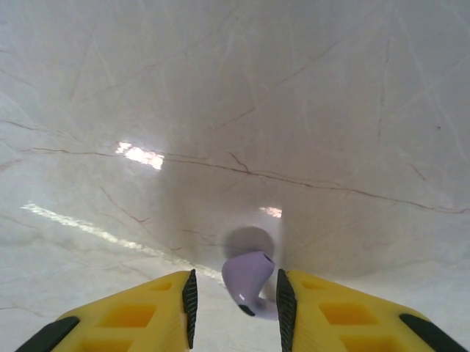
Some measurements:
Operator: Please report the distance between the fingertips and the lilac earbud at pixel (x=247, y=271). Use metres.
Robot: 0.007 metres
